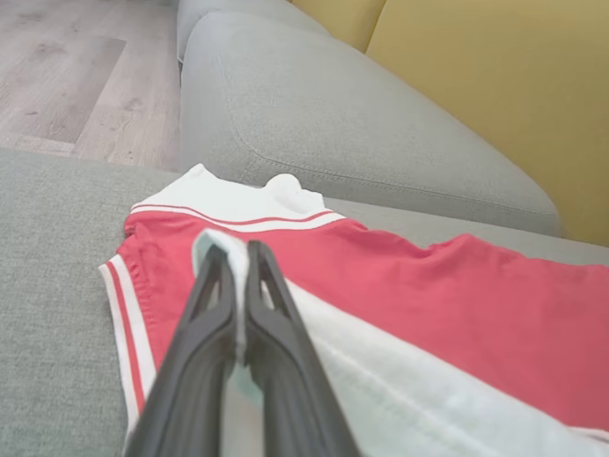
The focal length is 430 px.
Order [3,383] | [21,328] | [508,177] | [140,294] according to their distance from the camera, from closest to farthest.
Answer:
[3,383], [21,328], [140,294], [508,177]

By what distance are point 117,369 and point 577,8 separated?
99.2 cm

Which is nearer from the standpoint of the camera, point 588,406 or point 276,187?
point 588,406

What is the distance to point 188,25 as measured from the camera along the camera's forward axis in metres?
1.506

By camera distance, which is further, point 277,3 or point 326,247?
point 277,3

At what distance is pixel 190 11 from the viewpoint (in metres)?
1.595

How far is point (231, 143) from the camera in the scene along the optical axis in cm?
57.2

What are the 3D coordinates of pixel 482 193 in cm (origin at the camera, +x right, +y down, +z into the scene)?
(25.1, -5.1, 65.7)

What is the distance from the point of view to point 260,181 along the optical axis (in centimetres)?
54.1

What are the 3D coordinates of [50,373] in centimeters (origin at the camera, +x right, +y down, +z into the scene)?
(-10.2, 5.9, 16.1)

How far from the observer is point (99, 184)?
0.294 metres

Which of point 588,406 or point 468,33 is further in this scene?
point 468,33

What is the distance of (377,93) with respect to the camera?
0.858m

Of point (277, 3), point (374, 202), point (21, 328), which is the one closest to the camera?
point (21, 328)

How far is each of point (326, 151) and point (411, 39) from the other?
35.82 inches

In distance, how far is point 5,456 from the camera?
13.3 cm

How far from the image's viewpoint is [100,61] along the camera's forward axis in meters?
1.643

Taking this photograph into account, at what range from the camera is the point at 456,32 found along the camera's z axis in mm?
1130

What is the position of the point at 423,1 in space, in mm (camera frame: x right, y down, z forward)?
(343, -660, 1291)

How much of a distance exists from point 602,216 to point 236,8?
48.68 inches

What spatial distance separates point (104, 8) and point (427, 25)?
212.5 cm

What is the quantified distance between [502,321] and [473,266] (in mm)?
50

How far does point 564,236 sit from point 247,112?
563mm
